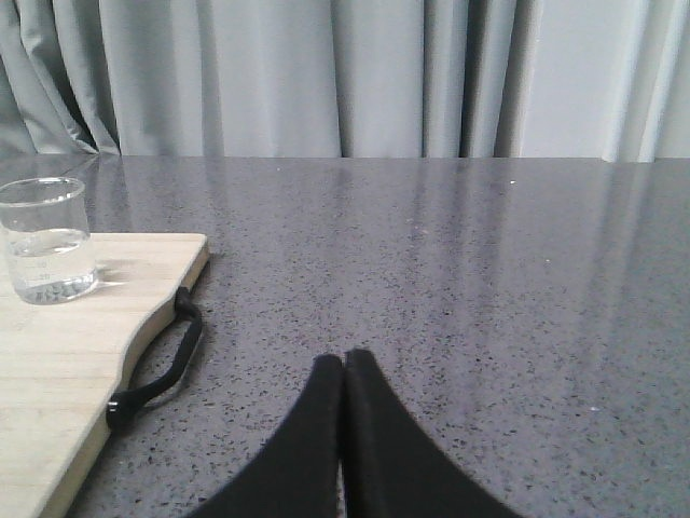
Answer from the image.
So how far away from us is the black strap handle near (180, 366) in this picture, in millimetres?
262 millimeters
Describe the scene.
A speckled dark grey surface fills most of the view, with a pale board at the left that has a black strap on its edge and a clear glass standing on it. Light grey curtains hang in the background, and a dark pointed shape, probably part of the gripper, pokes in at the bottom.
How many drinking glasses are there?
There is one glass.
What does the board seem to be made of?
Light, pale wood.
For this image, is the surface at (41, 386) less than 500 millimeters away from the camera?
Yes
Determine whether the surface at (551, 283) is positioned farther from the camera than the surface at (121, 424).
Yes
